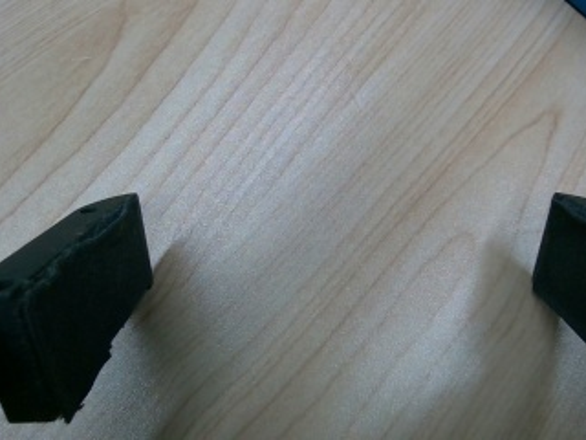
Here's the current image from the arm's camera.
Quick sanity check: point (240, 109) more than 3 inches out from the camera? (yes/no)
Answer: Yes
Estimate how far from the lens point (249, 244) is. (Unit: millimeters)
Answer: 102 millimeters
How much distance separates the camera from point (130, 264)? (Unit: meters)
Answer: 0.081 meters
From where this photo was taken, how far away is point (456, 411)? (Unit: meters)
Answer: 0.086 meters
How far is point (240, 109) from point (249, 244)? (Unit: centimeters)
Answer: 4.2 centimeters
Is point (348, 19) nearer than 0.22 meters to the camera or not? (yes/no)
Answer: Yes
